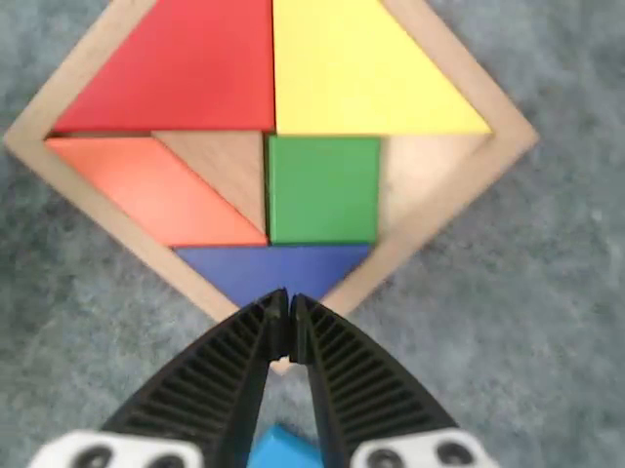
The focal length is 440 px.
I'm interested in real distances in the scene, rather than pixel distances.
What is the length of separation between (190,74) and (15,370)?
130mm

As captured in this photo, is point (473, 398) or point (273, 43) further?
point (473, 398)

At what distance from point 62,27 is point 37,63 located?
0.048 feet

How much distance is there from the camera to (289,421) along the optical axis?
0.574 feet

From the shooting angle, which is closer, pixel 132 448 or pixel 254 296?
pixel 132 448

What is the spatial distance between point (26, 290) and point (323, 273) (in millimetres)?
108

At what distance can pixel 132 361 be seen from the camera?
16.8 cm

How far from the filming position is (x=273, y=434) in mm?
170

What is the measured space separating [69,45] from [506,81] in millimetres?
144

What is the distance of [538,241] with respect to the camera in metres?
0.16

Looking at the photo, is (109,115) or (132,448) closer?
(132,448)

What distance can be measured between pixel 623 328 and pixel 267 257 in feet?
0.46

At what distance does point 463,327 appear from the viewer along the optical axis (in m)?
0.17

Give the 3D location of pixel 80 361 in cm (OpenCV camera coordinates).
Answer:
(-8.5, 5.0, 16.8)

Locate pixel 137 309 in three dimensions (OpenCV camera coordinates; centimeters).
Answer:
(-6.3, 3.0, 16.4)

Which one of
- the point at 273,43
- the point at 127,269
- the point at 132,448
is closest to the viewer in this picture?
the point at 132,448

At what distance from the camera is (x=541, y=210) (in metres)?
0.16

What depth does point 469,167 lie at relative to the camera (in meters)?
0.15

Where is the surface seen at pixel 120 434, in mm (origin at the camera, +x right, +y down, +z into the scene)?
(-32, 36, 77)

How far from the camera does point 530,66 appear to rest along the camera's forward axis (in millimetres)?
146

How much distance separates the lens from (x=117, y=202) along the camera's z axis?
0.480 feet

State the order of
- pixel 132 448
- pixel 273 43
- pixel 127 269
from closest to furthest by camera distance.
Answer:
pixel 132 448 < pixel 273 43 < pixel 127 269

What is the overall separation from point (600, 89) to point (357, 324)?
0.379ft
